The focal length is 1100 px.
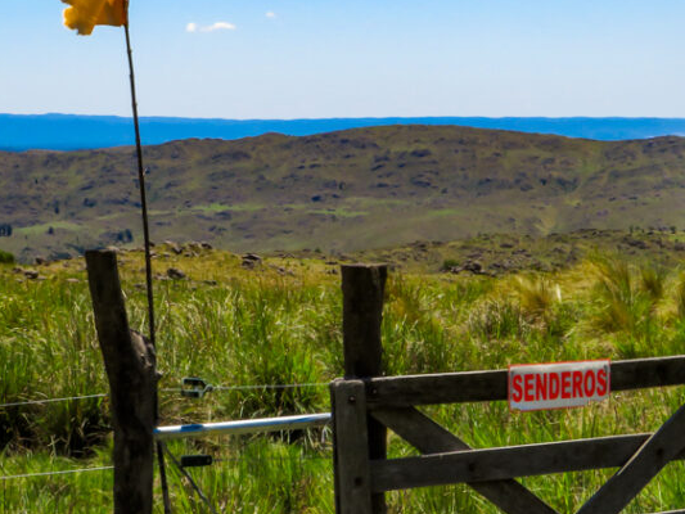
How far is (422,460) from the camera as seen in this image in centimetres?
440

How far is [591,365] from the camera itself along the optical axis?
4.63m

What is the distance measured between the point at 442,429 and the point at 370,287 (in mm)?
664

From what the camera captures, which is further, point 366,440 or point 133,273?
point 133,273

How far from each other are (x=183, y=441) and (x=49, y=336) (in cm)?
196

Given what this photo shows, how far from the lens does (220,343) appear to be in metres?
10.7

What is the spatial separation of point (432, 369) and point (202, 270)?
12494 millimetres

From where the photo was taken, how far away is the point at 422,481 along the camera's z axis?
4.42 m

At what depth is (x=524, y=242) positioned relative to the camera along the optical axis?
72206mm

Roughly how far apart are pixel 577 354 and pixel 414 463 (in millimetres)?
7754

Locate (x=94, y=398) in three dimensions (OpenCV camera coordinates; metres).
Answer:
(-2.15, 1.23, 9.51)

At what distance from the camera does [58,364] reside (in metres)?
9.75

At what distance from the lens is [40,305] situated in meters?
11.5

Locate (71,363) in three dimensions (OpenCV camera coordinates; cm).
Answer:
(-242, 95, 979)

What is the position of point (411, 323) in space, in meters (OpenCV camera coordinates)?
(0.74, 0.71, 11.64)

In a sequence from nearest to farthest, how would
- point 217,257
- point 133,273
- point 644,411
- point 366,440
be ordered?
point 366,440 → point 644,411 → point 133,273 → point 217,257

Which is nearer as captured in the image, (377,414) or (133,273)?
(377,414)

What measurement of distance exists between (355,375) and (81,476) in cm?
426

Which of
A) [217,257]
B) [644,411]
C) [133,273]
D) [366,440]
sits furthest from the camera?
[217,257]

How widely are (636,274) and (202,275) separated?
8.19 meters

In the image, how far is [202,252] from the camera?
29.0m

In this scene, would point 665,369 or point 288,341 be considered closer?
point 665,369

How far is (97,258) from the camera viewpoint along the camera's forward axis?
412cm
